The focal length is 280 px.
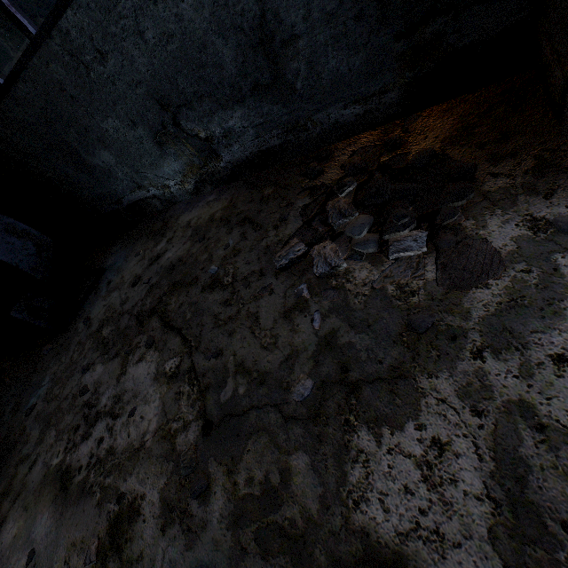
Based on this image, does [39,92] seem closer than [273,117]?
No

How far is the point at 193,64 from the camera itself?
3.36 meters

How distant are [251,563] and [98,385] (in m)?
2.79

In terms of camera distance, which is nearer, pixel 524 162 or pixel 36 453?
pixel 524 162

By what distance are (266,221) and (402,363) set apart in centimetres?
240

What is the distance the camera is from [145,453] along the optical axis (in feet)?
8.29

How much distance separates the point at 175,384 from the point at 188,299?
1079mm

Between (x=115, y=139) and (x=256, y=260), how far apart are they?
342 cm

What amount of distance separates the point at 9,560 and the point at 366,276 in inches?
165

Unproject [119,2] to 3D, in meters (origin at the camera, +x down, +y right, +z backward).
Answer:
(-2.99, -1.75, -3.01)

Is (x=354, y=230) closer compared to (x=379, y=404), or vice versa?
(x=379, y=404)

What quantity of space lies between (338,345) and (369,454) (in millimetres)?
730

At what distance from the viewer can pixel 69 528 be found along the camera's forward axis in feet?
8.20

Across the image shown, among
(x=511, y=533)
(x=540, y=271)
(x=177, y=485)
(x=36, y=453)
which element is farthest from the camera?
(x=36, y=453)

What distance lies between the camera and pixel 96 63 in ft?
11.9

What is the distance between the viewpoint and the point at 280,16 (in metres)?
2.81

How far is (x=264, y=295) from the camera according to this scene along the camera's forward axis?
113 inches

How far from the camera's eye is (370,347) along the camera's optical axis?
203 centimetres

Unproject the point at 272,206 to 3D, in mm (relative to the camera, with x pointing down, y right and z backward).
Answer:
(-1019, -146, -3727)

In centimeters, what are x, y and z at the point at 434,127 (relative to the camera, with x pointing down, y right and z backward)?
(-164, 157, -297)

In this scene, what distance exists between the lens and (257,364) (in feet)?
8.02

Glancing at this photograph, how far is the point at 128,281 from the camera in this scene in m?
4.72

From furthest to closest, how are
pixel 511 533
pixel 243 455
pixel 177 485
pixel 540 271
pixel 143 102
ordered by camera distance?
pixel 143 102 > pixel 177 485 > pixel 243 455 > pixel 540 271 > pixel 511 533
